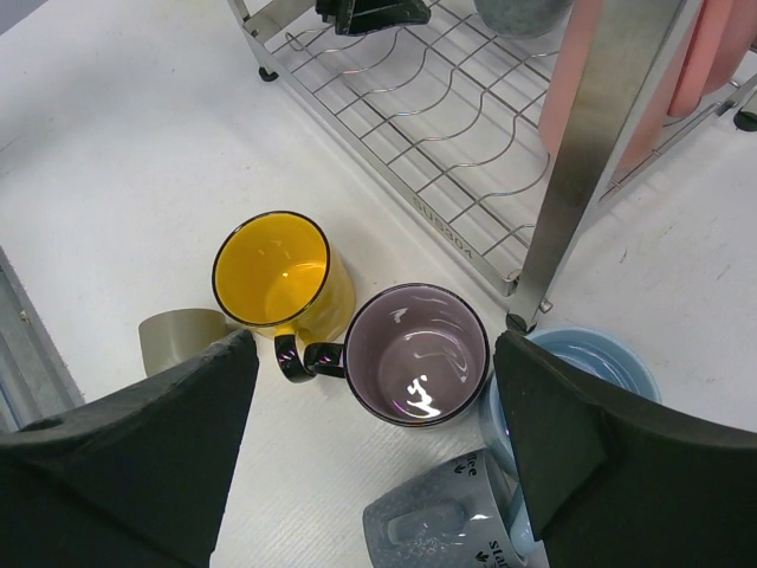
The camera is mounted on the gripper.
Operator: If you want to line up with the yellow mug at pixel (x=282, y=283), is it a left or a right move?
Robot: Left.
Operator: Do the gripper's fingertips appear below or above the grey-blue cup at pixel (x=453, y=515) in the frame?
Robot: Above.
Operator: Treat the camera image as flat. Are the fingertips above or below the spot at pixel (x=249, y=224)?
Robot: Below.
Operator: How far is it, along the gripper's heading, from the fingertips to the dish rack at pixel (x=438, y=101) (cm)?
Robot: About 34.9 cm.
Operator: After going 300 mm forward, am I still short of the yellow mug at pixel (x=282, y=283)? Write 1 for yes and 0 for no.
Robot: 0
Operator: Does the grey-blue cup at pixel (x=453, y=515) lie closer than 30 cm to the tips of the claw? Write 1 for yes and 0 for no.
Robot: 1
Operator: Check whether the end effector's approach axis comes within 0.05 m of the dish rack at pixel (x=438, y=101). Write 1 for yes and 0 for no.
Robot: 0
